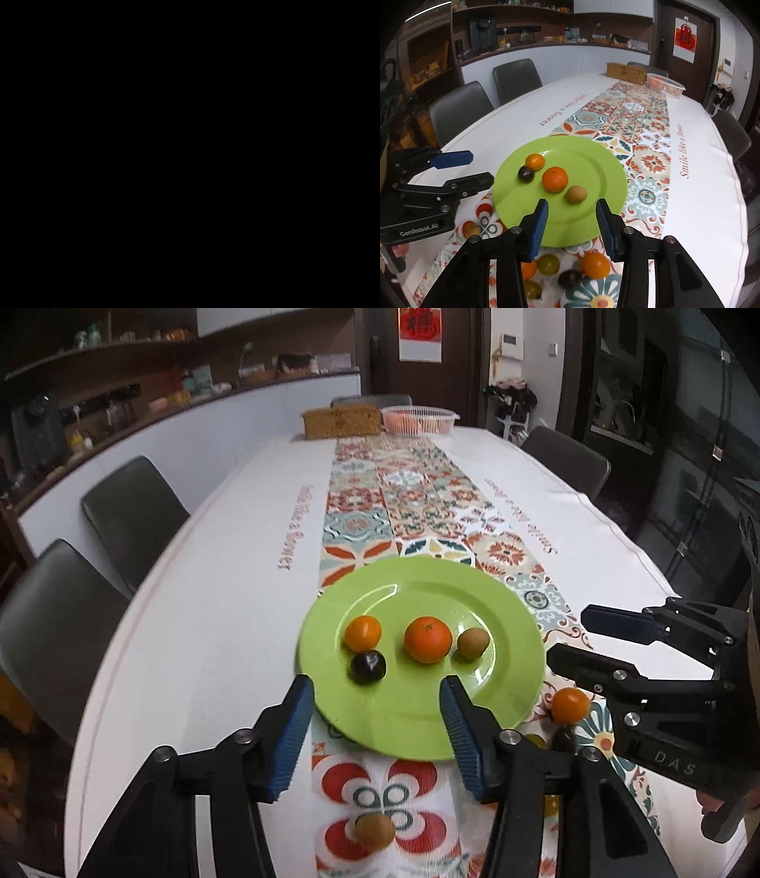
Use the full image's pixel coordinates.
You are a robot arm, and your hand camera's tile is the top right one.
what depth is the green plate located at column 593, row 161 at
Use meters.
about 0.264 meters
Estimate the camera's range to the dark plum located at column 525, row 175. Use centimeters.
about 22.8 centimeters
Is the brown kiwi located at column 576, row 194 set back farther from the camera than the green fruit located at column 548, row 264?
yes
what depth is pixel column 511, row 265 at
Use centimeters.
about 4.9 centimeters
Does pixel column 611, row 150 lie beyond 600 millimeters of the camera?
no
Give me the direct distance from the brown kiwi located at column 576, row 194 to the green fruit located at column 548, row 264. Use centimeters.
about 10.1 centimeters
